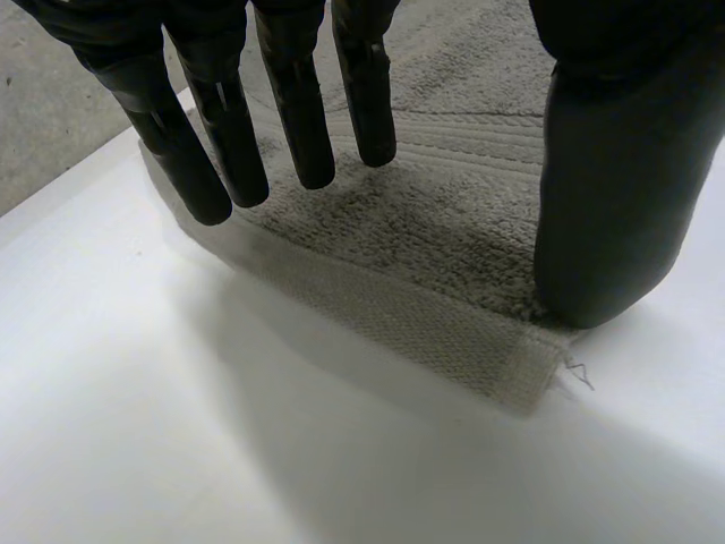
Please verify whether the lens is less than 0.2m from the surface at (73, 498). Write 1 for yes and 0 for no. 1
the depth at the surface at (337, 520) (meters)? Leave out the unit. 0.100
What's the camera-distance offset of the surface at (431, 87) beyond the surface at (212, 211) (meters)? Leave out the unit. 0.065
